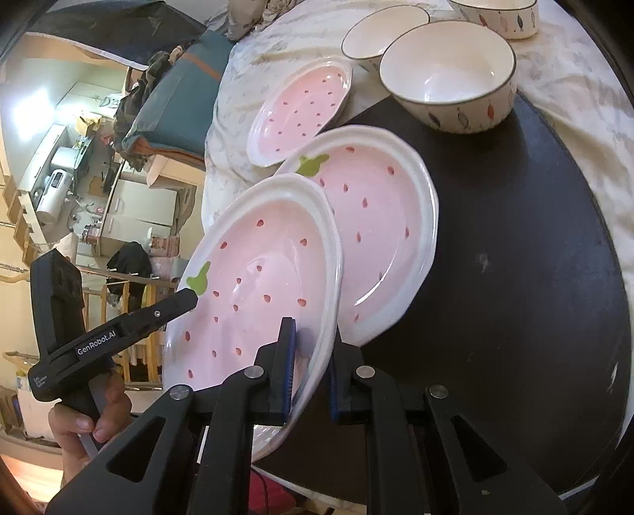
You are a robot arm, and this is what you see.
* **farther target (the surface at (201, 164), the surface at (300, 269)):** The surface at (201, 164)
* **farther target (the surface at (309, 264), the surface at (250, 117)):** The surface at (250, 117)
* **farther target (the surface at (308, 106), the surface at (415, 325)):** The surface at (308, 106)
* **distance camera to the surface at (442, 180):** 16 centimetres
* **the surface at (308, 106) → the surface at (442, 180) length:** 24 centimetres
